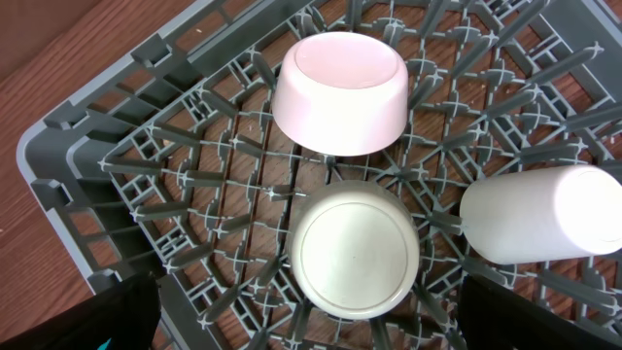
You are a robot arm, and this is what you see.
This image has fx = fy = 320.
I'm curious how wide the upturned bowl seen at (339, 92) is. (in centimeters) 10.1 cm.
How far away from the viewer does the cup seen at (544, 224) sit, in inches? 7.8 in.
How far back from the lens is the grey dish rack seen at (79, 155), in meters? 0.308 m.
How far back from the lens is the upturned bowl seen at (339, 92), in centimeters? 21.8 cm.
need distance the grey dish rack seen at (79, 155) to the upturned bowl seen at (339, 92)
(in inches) 10.5 in.
